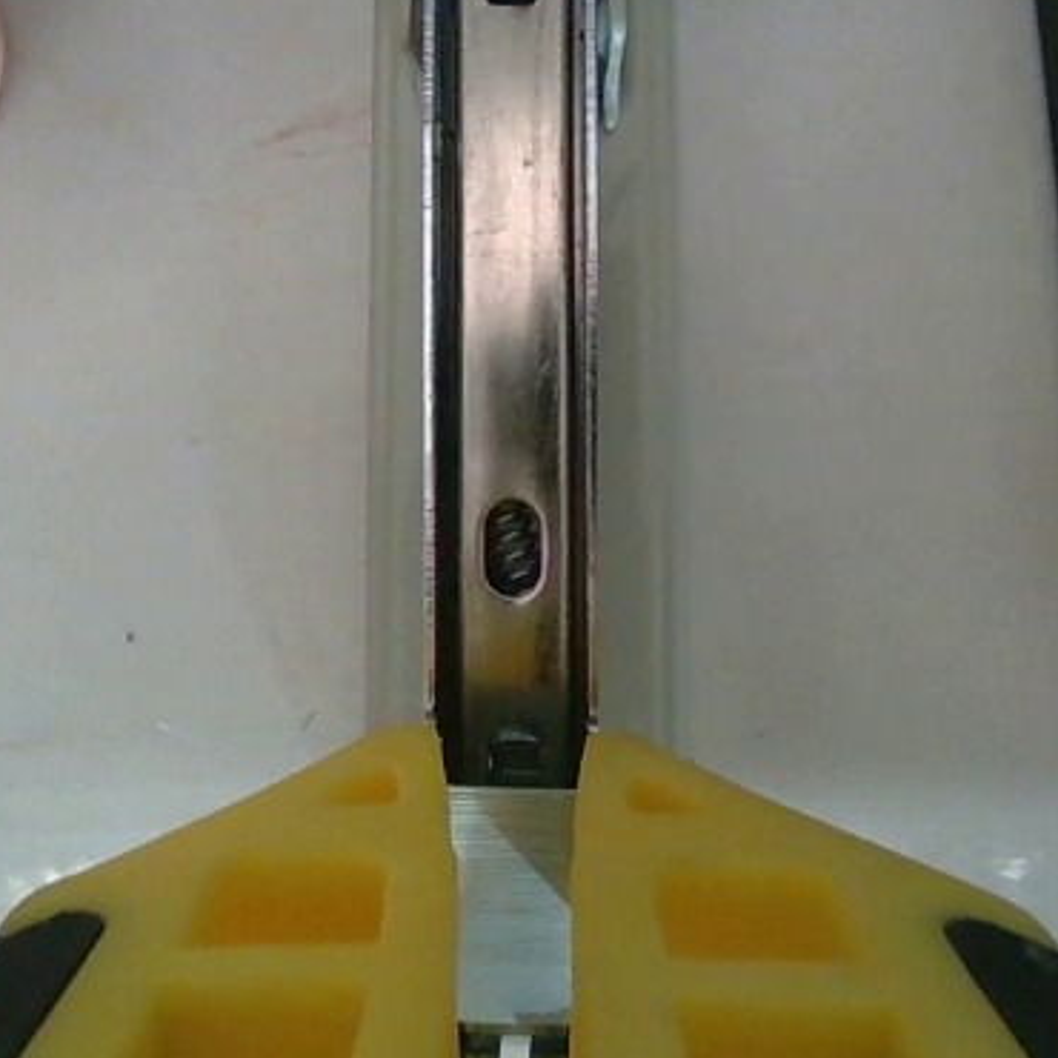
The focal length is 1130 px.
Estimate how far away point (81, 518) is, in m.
0.135
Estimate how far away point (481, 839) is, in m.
0.098
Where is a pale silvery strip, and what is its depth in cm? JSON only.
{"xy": [513, 882], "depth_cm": 9.8}
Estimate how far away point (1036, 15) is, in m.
0.124
